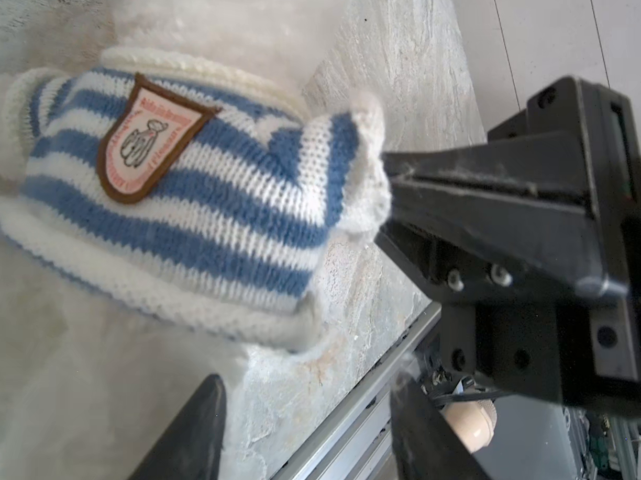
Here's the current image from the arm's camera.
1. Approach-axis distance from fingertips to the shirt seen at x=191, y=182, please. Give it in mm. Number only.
24
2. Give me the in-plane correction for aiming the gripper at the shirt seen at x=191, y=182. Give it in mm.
left by 29, up by 48
